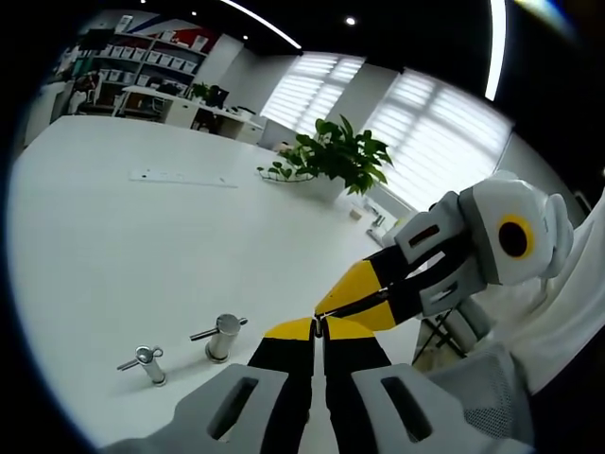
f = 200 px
Operator: Depth check: is the potted plant at [331, 156] in front of the point at [275, 235] from the camera's point of view? Answer yes or no.
Robot: no
Operator: Find the depth of the point at [175, 236].
Robot: 24.4 centimetres
Operator: Distance from camera: which is greater, the point at [317, 61] or the point at [187, 207]?
Robot: the point at [317, 61]
Operator: Is the point at [467, 332] further away from the camera than the point at [287, 122]? Answer yes or no.
Robot: no
